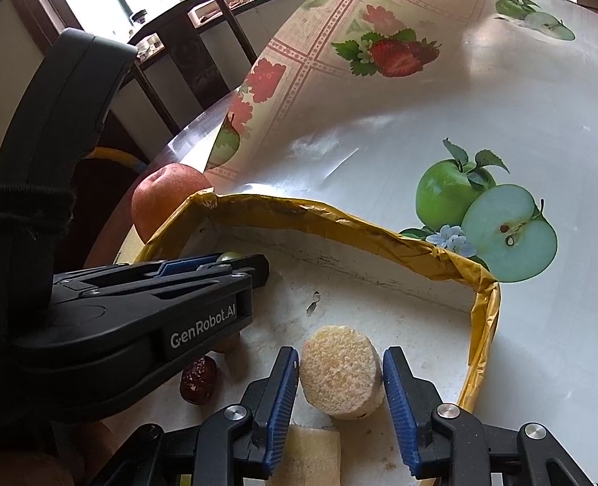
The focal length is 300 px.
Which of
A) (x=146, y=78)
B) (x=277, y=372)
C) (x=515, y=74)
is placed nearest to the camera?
(x=277, y=372)

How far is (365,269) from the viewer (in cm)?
15.1

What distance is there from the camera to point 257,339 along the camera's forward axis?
0.16 metres

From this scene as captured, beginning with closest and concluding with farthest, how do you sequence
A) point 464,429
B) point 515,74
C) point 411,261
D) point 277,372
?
1. point 464,429
2. point 277,372
3. point 411,261
4. point 515,74

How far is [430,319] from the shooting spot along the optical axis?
0.431 feet

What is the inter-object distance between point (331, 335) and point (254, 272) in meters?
0.06

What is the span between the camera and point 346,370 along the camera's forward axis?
10.8cm

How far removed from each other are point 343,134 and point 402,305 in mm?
140

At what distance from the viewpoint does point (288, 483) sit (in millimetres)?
87

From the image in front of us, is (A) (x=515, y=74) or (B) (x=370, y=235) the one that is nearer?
(B) (x=370, y=235)

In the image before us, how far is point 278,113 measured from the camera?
25.0 centimetres

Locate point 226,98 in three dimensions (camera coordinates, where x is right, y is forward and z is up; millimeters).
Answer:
(-144, 517, 276)

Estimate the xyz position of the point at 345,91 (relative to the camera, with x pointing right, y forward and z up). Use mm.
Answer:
(36, 232, 130)

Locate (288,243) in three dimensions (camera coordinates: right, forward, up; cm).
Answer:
(-0.6, 17.7, 0.0)

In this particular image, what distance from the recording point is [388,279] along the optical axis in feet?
0.47

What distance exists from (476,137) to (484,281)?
11.7 centimetres

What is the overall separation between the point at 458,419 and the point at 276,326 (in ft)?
0.37

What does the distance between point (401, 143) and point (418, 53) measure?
0.355 feet

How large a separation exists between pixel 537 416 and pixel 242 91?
300mm

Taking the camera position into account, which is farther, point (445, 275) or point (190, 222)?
point (190, 222)

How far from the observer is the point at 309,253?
6.80 inches

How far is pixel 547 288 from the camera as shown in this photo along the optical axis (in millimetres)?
113

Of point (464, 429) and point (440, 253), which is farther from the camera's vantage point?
point (440, 253)
